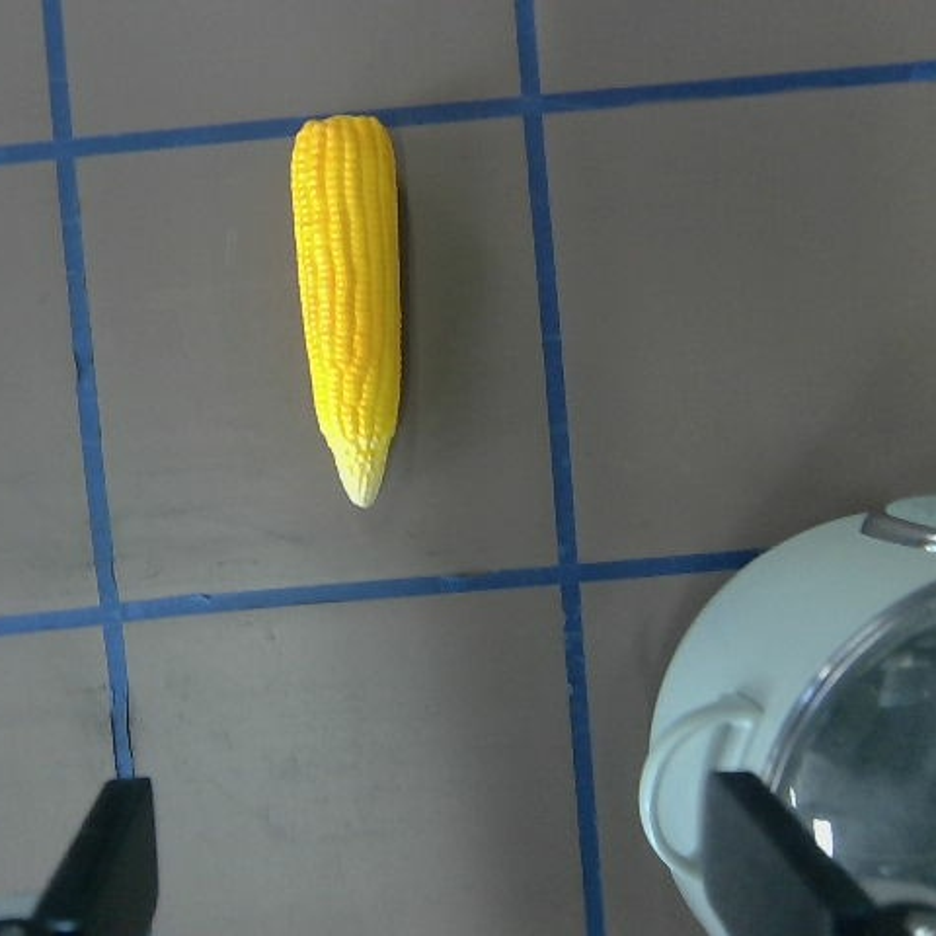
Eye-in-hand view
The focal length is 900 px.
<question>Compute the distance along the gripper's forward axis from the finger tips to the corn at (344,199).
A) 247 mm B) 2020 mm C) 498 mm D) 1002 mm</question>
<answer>A) 247 mm</answer>
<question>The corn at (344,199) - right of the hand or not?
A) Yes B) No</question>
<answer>B) No</answer>
